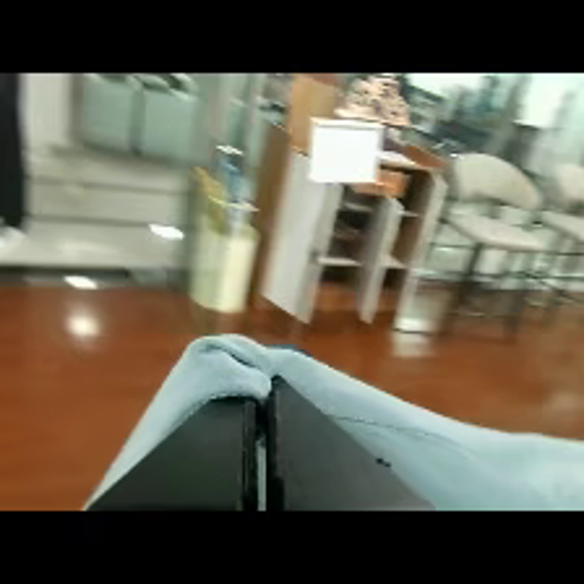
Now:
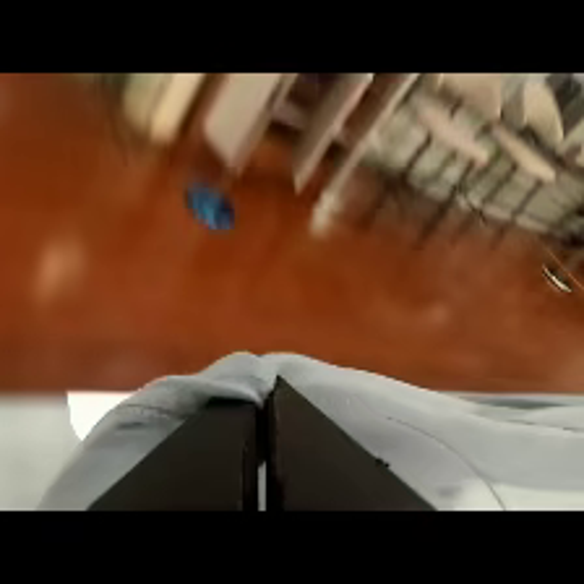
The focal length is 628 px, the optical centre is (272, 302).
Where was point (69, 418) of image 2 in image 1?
out of view
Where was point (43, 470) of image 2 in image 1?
out of view
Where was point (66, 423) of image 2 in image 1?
out of view
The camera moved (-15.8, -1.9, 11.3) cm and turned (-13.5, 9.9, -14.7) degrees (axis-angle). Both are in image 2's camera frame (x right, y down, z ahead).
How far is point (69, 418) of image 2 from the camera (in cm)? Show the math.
In image 1: out of view, so can't triangulate
Depth ≈ 73.7 cm
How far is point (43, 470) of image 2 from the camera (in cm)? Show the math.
In image 1: out of view, so can't triangulate
Depth ≈ 68.1 cm
